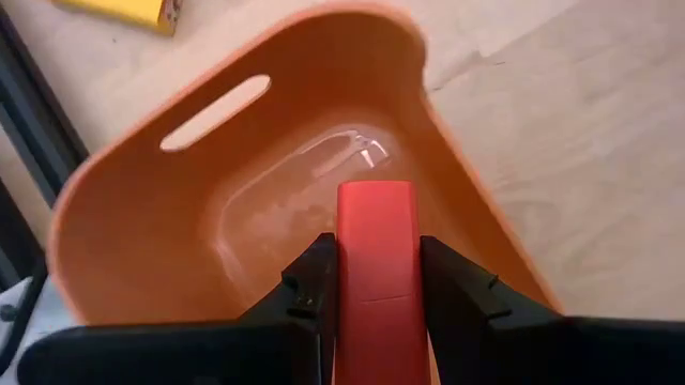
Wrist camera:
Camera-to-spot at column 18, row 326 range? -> 16.1 cm.
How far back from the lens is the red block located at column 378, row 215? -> 9.7 cm.
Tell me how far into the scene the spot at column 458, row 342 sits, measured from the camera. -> 6.5 cm.
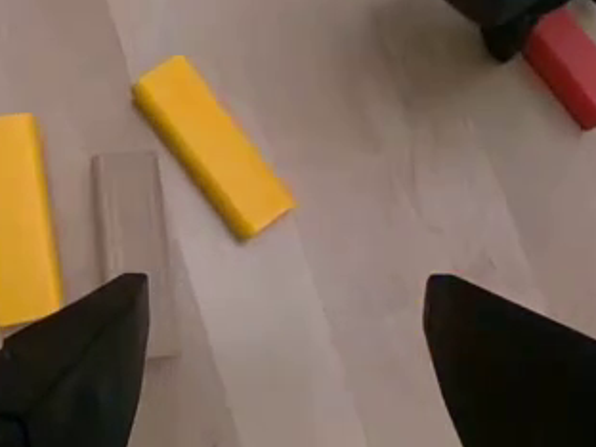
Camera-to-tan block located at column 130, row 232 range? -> 22.4 cm.
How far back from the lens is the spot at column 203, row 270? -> 23.4 cm.
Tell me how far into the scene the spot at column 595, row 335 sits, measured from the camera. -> 27.3 cm.
